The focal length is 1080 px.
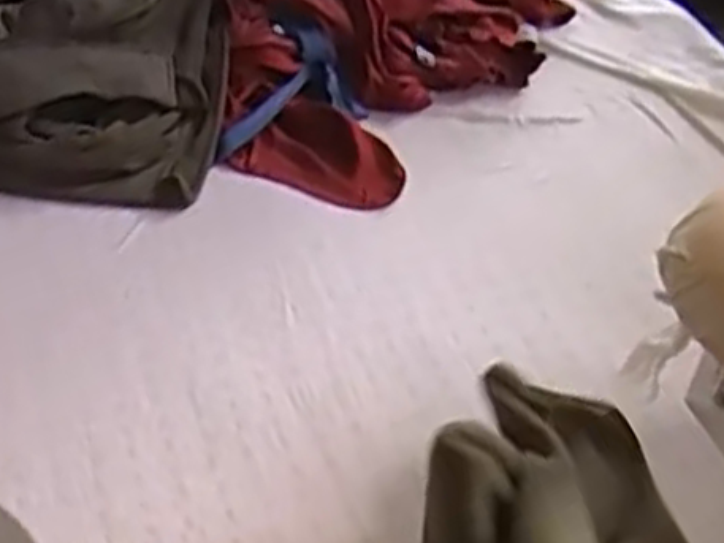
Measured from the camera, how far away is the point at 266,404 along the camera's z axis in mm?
768

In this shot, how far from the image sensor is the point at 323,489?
0.719 metres

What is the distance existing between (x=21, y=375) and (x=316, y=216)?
28.7 cm

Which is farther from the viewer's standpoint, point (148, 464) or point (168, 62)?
point (168, 62)

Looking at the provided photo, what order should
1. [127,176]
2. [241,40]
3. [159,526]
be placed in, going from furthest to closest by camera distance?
[241,40] → [127,176] → [159,526]

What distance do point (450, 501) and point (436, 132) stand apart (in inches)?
19.07

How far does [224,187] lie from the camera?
3.118ft

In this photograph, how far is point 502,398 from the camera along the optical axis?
27.54 inches

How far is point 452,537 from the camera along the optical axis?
24.36 inches

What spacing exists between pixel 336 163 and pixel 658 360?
1.190 ft

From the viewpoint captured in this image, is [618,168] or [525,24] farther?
[525,24]

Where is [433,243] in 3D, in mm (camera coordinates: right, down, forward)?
(58, -24, 893)

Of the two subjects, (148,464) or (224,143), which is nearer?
(148,464)

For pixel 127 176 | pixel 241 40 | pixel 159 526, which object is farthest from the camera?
pixel 241 40

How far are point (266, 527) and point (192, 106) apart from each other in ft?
1.444

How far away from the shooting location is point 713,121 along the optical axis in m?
1.054

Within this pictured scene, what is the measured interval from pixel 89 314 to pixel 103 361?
0.155 ft

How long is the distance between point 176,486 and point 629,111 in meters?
0.597

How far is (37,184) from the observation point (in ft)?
3.019

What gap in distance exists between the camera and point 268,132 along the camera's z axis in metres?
0.995

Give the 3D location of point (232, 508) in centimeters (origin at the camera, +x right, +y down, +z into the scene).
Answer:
(-8.5, 15.3, 70.4)

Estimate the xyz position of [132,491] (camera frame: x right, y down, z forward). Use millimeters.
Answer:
(-150, 143, 703)

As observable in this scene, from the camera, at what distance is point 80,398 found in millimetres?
755
